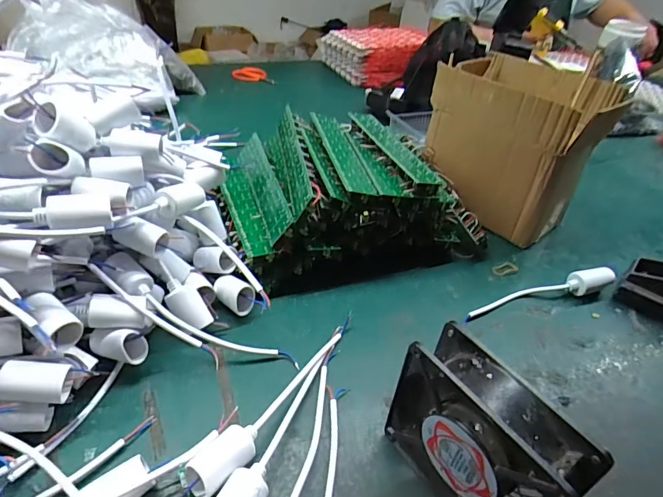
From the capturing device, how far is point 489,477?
0.858 ft

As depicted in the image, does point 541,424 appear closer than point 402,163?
Yes

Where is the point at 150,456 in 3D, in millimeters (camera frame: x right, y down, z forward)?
(-137, 158, 326)

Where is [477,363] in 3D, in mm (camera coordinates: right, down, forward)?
(95, 75, 281)

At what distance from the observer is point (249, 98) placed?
0.970 meters

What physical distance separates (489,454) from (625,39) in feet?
3.375

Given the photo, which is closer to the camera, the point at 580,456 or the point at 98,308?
the point at 580,456

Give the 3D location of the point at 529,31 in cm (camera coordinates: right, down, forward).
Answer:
(61.1, -67.1, 133.2)

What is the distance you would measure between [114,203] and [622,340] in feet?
1.694

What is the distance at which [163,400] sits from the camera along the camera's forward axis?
36.5cm

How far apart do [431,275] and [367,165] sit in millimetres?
156

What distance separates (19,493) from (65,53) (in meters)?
0.689

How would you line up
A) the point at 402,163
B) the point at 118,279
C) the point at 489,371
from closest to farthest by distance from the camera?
the point at 489,371, the point at 118,279, the point at 402,163

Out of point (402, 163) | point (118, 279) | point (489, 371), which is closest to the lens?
point (489, 371)

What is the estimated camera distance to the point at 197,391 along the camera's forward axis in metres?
0.374

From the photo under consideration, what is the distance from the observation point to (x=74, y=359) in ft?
1.137

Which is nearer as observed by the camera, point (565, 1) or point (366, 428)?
point (366, 428)

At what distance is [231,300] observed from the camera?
42.5 cm

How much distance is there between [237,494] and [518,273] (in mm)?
406

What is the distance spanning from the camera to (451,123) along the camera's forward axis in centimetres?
56.5

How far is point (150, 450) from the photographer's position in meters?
0.330

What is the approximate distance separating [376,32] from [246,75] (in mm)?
352

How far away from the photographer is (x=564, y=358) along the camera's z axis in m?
0.432
